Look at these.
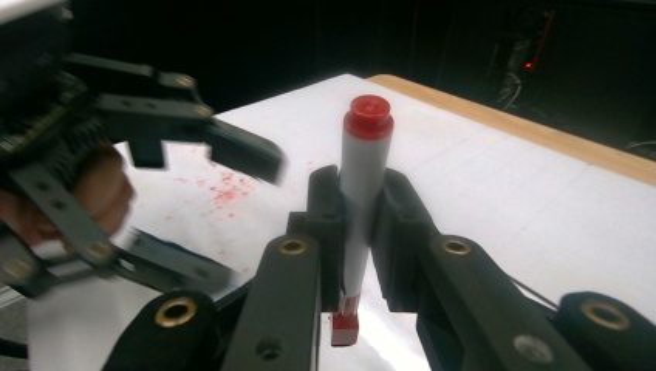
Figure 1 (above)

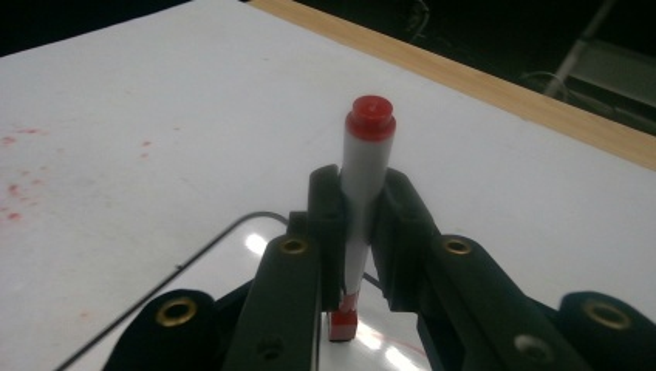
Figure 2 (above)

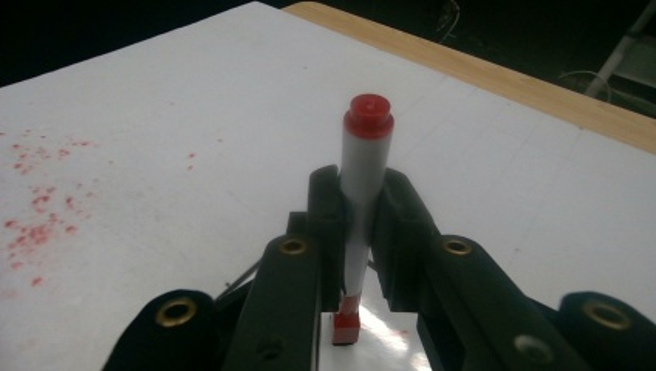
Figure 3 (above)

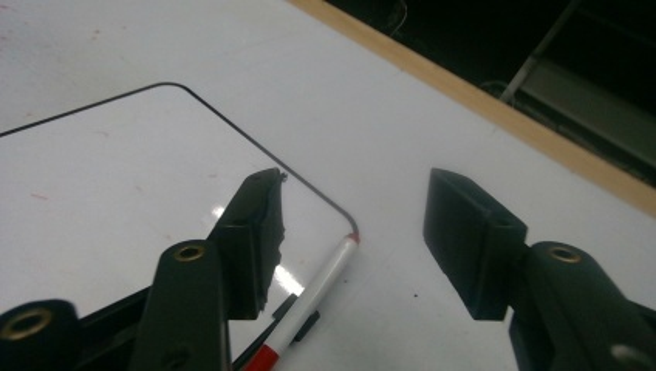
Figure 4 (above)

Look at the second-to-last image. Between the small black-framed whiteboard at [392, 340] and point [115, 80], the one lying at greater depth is point [115, 80].
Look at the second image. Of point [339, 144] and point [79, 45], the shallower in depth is point [339, 144].
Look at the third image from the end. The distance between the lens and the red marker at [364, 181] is 8.4 cm.
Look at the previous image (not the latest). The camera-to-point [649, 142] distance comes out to 28.6 cm.
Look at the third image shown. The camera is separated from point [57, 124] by 25.6 cm.
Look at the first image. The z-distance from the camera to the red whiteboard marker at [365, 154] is 7.9 cm.
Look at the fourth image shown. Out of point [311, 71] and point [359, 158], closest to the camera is point [359, 158].
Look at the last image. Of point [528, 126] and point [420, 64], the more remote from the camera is point [420, 64].
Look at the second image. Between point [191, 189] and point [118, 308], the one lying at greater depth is point [191, 189].
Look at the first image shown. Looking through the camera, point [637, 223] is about 29.1 cm away.
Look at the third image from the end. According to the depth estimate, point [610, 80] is 122.0 cm from the camera.
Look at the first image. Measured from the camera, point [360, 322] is 21.9 cm away.
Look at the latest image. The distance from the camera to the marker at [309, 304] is 17.8 cm.
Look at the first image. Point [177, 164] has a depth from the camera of 38.0 cm.
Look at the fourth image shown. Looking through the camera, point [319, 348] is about 17.0 cm away.
